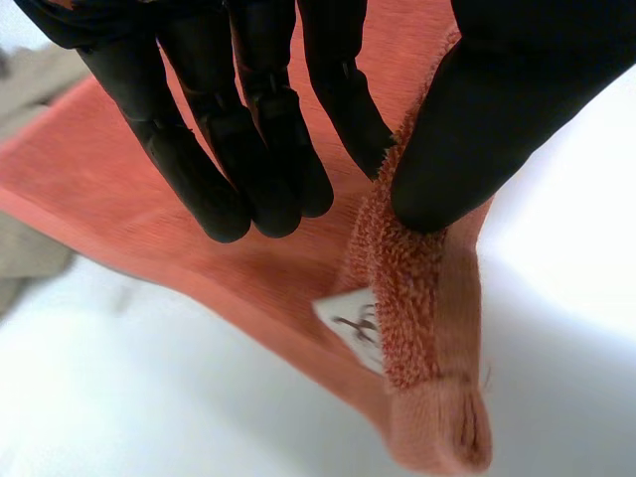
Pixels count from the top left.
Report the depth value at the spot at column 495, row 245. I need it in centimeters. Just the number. 21.1
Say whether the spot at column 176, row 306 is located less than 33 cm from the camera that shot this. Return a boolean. True
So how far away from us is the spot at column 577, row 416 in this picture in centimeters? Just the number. 17.8
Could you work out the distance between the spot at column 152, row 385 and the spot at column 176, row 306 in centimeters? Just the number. 4.5
